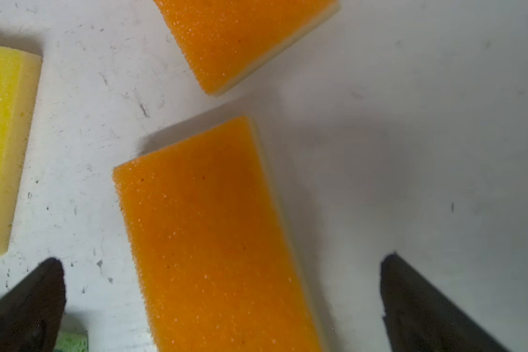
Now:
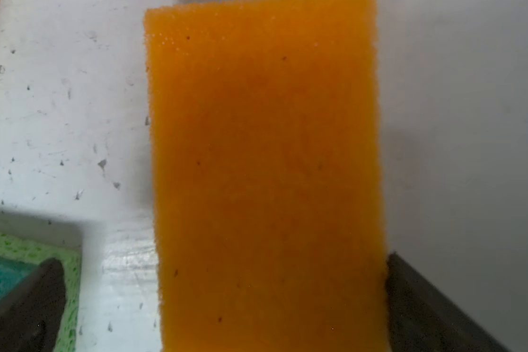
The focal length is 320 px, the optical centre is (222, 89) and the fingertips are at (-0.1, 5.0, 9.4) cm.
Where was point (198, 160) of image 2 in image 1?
[167, 265]
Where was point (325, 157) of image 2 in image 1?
[245, 240]
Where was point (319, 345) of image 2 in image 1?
out of view
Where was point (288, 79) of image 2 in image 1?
[208, 191]
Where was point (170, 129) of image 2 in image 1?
[144, 247]
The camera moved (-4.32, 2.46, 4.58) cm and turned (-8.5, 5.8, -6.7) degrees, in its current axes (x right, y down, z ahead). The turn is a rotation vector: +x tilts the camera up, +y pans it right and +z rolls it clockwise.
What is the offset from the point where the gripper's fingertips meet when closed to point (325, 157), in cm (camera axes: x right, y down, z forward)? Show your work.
Same point in image 1: (245, 240)
Lens distortion: small
Corrected for the turn = (245, 240) rotated by (8.5, -5.8, 6.7) degrees = (198, 185)
Disparity in x = 198 - 325 = -127 px
Pixels from centre = 198 - 222 = -24 px
Depth = (focal length * move right - pixels from centre * move ahead) / disparity = (320 * (-4.32) - (-24) * 4.58) / (-127) = (-1382.4 - (-109.92)) / (-127) = -1272.48 / (-127) = 10.0 cm
Right of the camera = (x - centre x) * depth / focal length = (325 - 222) * 10.0 / 320 = 3.2 cm
Down from the camera = (y - centre y) * depth / focal length = (157 - 89) * 10.0 / 320 = 2.1 cm
Offset = (right, down, depth) - fingertips = (3.2, 2.1, 10.0) - (-0.1, 5.0, 9.4) = (3.3, -2.9, 0.6) cm
Would the fingertips close on that exact spot? no
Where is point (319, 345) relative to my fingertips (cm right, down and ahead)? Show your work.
Same point in image 1: out of view, so can't triangulate
Depth by eye ~ 8.9 cm
Right of the camera ~ 2.7 cm
Down from the camera ~ 6.7 cm
Offset = (right, down, depth) - fingertips = (2.7, 6.7, 8.9) - (-0.1, 5.0, 9.4) = (2.8, 1.7, -0.5) cm
Would the fingertips close on that exact spot? maybe
